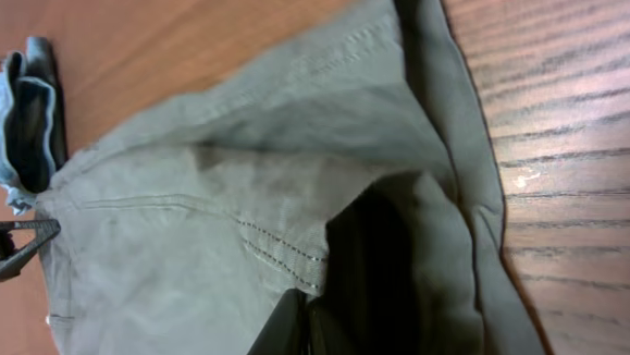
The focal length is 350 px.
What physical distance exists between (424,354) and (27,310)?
968 millimetres

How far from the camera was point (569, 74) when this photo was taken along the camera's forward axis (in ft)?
0.371

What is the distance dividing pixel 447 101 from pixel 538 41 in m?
0.033

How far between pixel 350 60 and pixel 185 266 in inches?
7.17

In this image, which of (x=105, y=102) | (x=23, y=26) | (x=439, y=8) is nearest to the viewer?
(x=439, y=8)

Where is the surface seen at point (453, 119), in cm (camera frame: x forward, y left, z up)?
(13.5, -5.2, 2.2)

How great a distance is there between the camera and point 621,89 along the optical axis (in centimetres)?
10.5

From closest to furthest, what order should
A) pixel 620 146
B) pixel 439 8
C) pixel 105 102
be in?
1. pixel 620 146
2. pixel 439 8
3. pixel 105 102

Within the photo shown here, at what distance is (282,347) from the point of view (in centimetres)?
6.2

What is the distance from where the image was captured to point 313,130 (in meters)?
0.171

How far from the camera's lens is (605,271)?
0.110 m

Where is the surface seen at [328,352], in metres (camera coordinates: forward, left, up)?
(0.061, -0.002, -0.030)

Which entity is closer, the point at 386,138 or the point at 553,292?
the point at 553,292

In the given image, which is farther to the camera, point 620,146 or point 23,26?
point 23,26

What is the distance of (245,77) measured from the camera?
190 millimetres

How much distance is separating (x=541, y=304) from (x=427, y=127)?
0.238 ft

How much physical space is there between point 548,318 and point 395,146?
81mm

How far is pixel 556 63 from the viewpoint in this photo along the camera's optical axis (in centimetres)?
11.5

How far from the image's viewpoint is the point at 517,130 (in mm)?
123

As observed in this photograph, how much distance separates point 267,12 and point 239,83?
46mm

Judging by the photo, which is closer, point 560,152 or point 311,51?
point 560,152

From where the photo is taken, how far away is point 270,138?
192 mm

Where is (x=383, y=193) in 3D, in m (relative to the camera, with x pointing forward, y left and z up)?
(0.149, -0.029, -0.007)
